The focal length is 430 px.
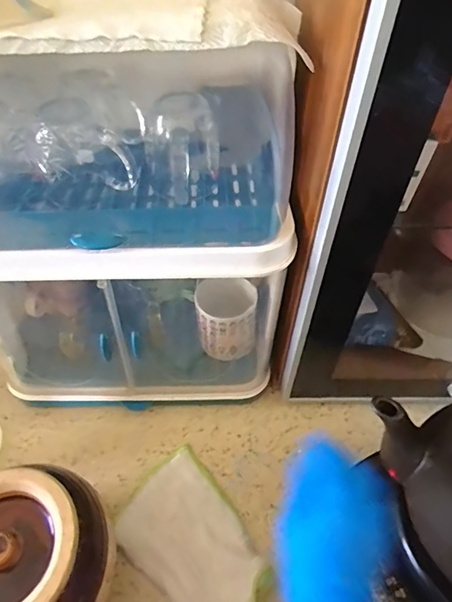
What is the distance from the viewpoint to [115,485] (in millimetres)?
547

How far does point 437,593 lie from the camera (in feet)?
1.494

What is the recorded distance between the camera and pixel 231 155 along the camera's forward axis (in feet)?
1.690

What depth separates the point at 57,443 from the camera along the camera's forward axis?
57.8 centimetres

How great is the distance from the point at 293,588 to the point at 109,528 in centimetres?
20.2

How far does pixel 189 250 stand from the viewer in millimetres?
396

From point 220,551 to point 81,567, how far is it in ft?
0.537

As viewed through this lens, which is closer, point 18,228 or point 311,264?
point 311,264

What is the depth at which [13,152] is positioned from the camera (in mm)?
406

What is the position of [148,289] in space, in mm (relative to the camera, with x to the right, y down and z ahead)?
(-116, -19, 631)

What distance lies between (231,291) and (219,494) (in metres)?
0.256

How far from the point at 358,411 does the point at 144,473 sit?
0.995 ft

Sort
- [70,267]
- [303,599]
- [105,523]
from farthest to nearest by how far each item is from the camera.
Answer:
[105,523] → [70,267] → [303,599]

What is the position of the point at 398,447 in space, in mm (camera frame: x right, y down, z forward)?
(170, 143, 454)

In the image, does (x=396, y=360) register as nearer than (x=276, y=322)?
No

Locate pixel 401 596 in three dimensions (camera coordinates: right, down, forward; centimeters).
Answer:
(16.9, 28.7, 46.0)

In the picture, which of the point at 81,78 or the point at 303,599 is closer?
the point at 303,599

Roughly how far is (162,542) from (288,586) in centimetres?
22.1

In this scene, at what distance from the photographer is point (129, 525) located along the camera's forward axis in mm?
514

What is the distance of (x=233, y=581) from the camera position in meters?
0.492

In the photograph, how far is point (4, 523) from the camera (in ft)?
1.342

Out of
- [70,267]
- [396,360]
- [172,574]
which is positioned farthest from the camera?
[396,360]

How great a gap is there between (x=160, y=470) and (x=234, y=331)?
20.1 cm
